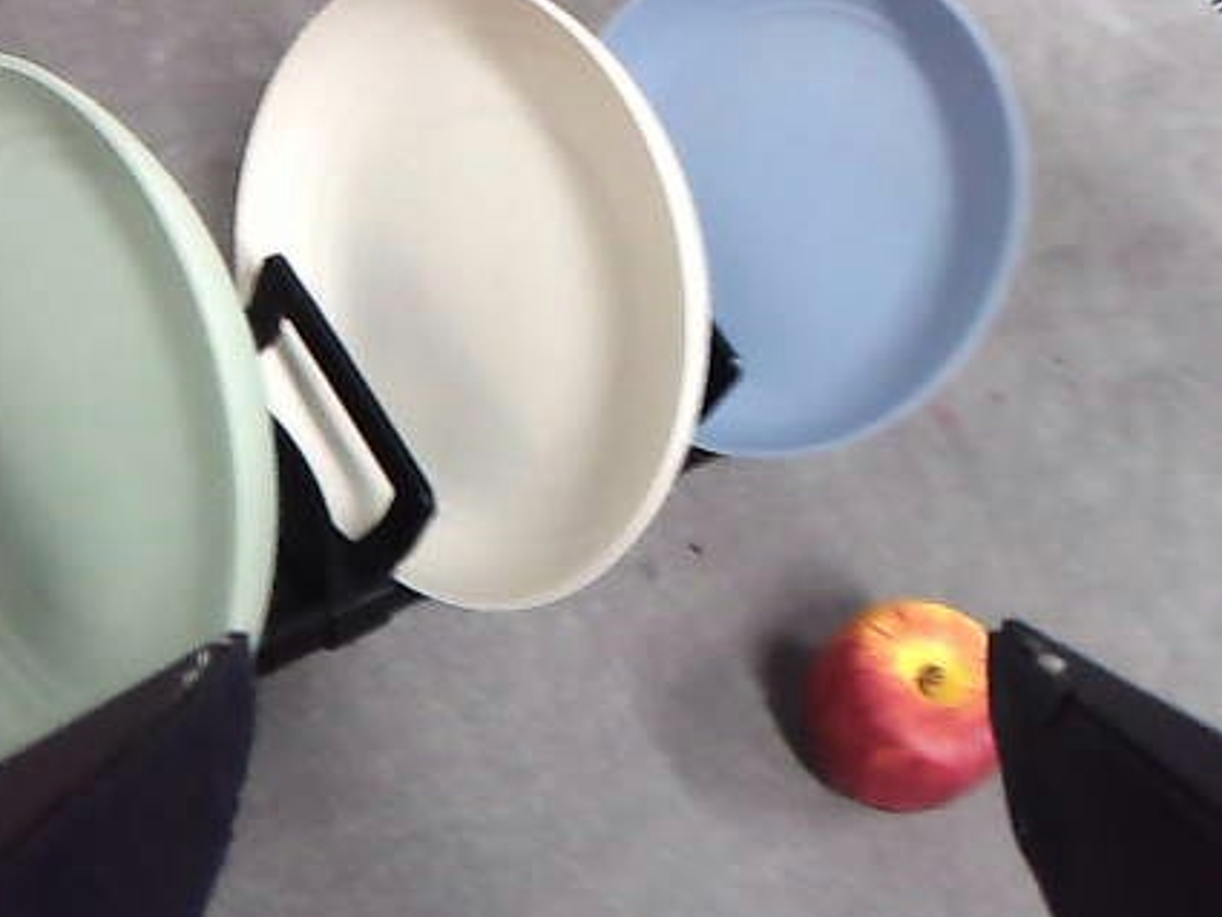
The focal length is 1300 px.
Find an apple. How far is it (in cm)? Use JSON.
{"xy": [898, 705], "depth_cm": 44.4}
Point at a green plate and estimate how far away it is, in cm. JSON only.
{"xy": [35, 355], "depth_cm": 36.9}
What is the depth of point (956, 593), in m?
0.56
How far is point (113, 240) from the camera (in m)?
0.34
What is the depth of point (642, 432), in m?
0.37
